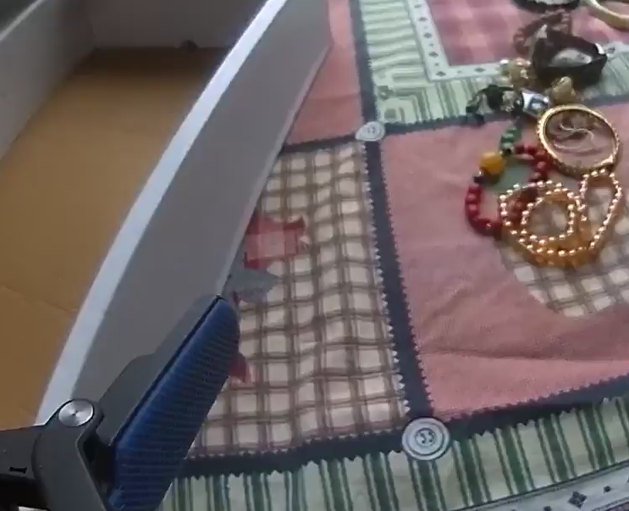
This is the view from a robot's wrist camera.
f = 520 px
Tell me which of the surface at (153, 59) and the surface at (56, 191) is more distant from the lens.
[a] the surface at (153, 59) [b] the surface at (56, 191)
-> a
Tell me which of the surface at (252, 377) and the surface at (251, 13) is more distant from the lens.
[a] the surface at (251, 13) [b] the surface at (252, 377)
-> a
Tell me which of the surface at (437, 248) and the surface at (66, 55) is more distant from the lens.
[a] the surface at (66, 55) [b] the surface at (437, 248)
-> a
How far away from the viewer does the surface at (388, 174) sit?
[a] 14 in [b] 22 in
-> a
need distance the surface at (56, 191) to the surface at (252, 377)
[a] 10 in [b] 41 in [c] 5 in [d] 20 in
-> a
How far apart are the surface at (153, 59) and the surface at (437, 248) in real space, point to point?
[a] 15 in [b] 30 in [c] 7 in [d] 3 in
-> a
